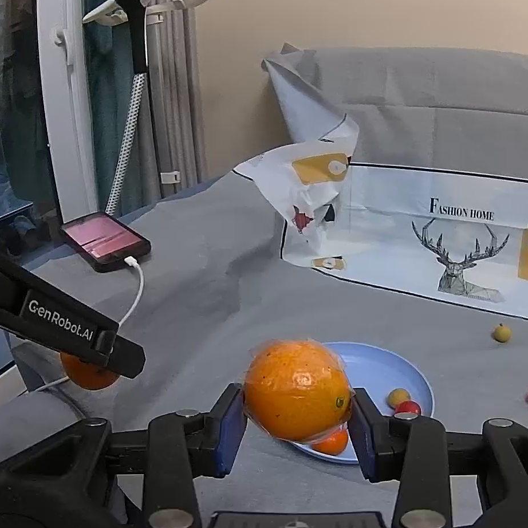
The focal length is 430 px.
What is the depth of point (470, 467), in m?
0.09
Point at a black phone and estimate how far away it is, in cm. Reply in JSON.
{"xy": [99, 238], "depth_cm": 50.4}
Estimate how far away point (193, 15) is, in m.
1.02
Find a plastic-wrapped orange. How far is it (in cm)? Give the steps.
Pixel: (296, 385)
Opposite edges: (244, 391), (351, 391)
Apparent size = 351 - 244 = 107 px
Physical size: about 3.3 cm
Depth = focal length * physical size / apparent size = 430 * 3.3 / 107 = 13.3 cm
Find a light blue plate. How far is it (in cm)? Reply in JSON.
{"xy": [376, 370], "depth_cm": 53.5}
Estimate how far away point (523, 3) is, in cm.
65.7
